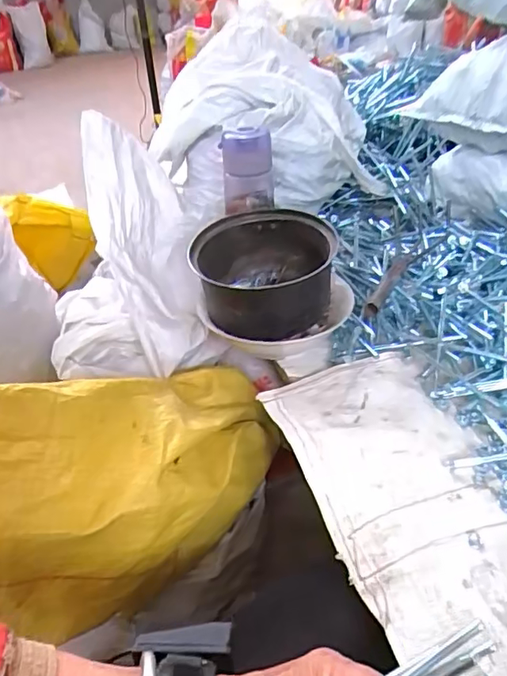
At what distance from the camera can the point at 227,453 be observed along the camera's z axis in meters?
0.598

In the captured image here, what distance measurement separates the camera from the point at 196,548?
61.4 centimetres

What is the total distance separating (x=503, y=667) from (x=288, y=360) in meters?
0.387

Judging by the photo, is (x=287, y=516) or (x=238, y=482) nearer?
(x=238, y=482)

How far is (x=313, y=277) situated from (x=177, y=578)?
374mm

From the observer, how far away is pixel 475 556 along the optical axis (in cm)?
43.7

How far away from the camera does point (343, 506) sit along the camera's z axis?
46.4 centimetres

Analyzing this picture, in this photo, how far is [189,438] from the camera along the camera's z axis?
56.7 centimetres

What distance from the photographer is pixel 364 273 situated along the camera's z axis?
731 mm

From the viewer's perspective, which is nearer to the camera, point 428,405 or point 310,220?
point 428,405

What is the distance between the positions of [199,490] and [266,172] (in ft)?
1.447

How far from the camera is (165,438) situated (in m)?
0.552

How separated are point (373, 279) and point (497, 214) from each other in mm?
315

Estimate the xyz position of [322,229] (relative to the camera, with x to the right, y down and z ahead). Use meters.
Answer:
(0.086, -0.137, 0.672)

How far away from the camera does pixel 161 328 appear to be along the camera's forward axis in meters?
0.678

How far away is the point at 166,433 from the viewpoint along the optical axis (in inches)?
21.95

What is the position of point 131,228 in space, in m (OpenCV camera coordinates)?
(-0.157, -0.142, 0.688)

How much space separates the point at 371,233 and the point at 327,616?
0.634 metres

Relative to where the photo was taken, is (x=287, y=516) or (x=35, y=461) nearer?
(x=35, y=461)

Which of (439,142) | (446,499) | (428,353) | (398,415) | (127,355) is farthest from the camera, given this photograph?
(439,142)

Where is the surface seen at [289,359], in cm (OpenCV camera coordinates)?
(4.6, 2.8, 67.8)

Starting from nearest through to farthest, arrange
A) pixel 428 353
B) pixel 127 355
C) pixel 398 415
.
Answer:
pixel 398 415, pixel 428 353, pixel 127 355

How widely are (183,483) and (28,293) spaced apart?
29.9cm
